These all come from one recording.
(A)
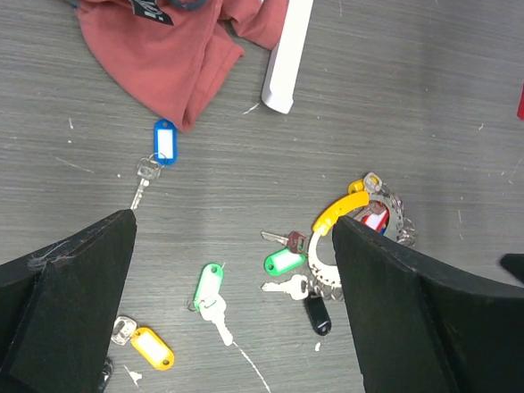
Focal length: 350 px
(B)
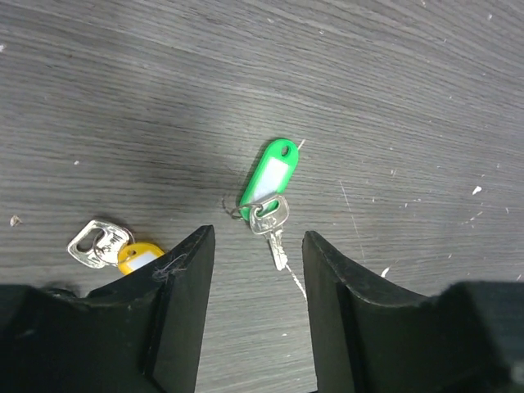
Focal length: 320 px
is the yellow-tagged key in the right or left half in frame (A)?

left

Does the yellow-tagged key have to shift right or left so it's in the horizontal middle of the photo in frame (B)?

right

